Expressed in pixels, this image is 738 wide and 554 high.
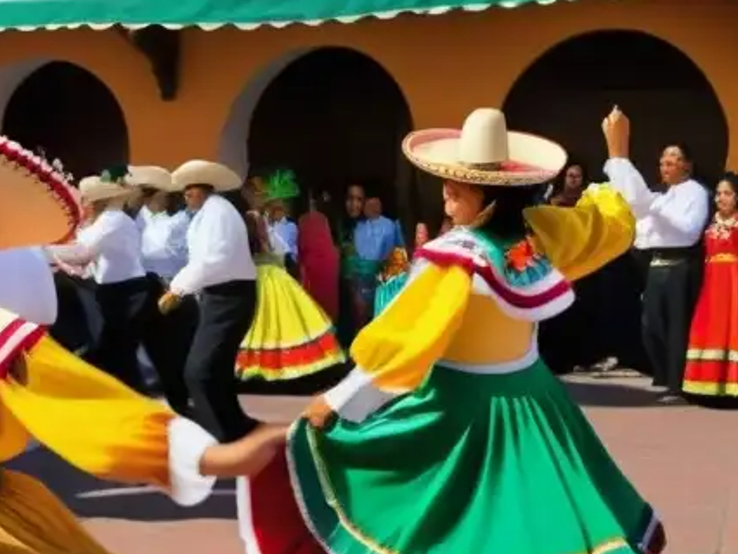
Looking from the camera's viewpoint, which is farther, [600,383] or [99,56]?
[99,56]

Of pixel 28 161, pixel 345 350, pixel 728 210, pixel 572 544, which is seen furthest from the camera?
pixel 345 350

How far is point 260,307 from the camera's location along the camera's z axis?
10680mm

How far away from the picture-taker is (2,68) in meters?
13.6

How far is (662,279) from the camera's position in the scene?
10012 millimetres

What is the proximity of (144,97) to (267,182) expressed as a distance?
1.48 m

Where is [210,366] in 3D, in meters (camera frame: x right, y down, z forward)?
(-0.85, 0.48, 7.90)

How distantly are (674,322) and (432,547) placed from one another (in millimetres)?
6229

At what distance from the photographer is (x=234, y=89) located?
506 inches

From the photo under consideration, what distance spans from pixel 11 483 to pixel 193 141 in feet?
33.4

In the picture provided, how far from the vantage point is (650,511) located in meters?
4.42

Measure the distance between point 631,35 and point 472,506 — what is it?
922 cm

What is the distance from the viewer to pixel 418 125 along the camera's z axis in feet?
40.1

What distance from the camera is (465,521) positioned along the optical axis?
159 inches

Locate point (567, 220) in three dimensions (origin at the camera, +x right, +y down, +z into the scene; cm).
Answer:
(60, -17, 464)

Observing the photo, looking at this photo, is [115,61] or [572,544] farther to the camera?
[115,61]

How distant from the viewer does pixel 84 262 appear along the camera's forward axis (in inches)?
343

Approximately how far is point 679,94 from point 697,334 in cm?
349

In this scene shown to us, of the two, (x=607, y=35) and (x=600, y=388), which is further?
(x=607, y=35)

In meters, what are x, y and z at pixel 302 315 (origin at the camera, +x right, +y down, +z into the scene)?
(-0.48, 0.28, 10.61)

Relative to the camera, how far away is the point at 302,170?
14164 millimetres

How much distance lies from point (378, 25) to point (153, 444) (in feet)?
32.4

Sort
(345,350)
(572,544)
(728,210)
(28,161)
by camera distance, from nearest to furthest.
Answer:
(28,161) → (572,544) → (728,210) → (345,350)
